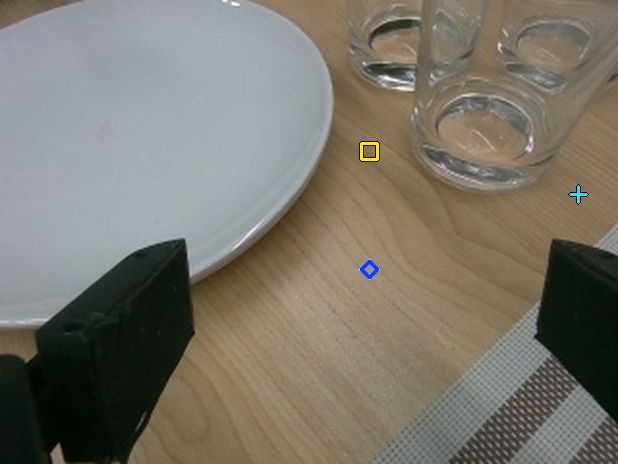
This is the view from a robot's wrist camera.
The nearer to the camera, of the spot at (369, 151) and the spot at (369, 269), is the spot at (369, 269).
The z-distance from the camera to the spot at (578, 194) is 171 mm.
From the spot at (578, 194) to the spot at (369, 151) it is 91 mm.
